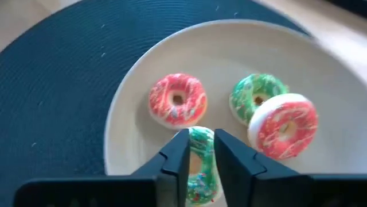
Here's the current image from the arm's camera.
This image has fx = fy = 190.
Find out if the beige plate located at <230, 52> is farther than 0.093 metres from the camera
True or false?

True

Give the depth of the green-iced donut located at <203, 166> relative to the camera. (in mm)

115 millimetres or so.

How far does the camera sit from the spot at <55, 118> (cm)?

It's about 17.5 centimetres away.

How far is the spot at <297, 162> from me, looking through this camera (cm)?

14.3 centimetres or so.

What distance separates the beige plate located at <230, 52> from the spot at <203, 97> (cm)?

My estimate is 6.3 centimetres.

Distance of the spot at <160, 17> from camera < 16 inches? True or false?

True

